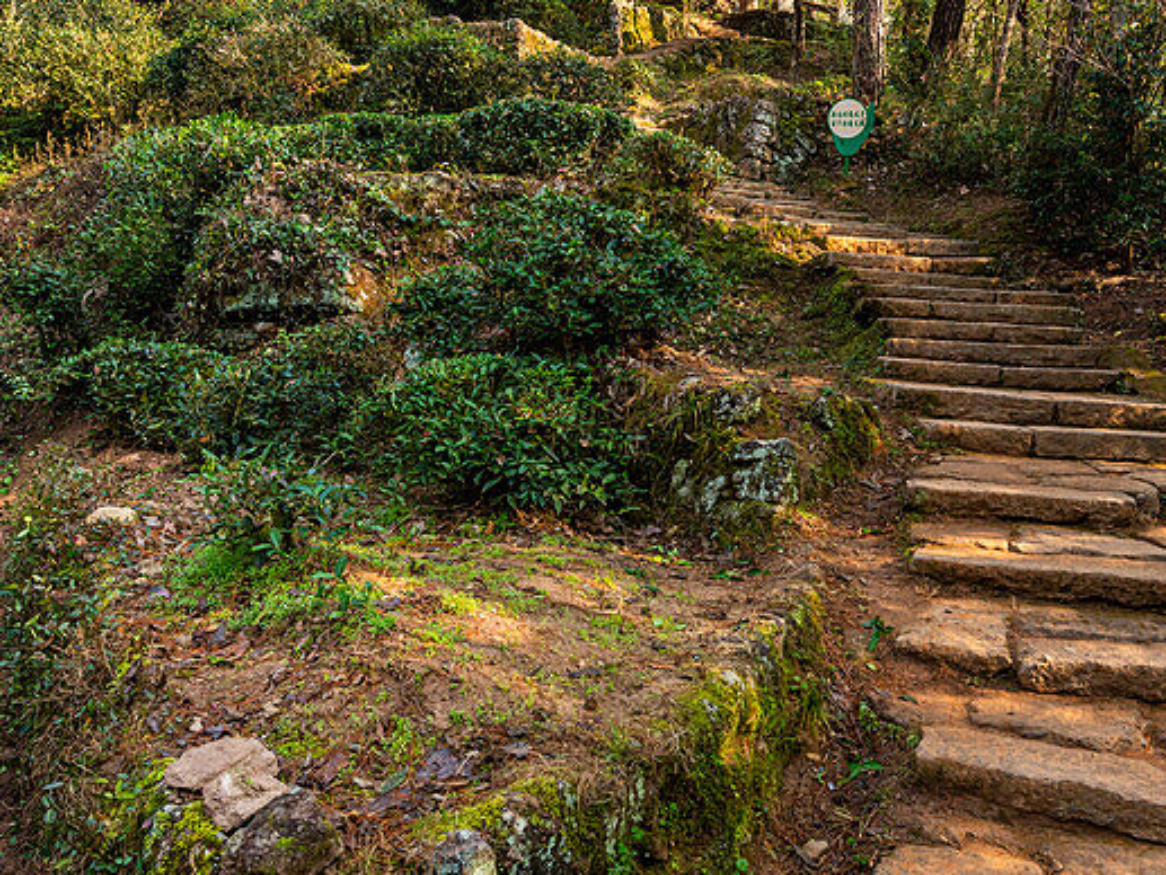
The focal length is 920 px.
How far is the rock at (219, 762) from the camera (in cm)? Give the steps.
Edges: (163, 781), (275, 754)
True size ≈ 30.1 cm
Size in the image = √((275 - 163)² + (781 - 754)²) = 115 px
Distance = focal length · true size / size in the image = 920 · 30.1 / 115 = 240.8 cm
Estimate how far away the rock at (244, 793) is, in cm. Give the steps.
Edges: (204, 810), (277, 763)
True size ≈ 21.3 cm
Size in the image = √((277 - 204)² + (810 - 763)²) = 87 px
Distance = focal length · true size / size in the image = 920 · 21.3 / 87 = 225.2 cm
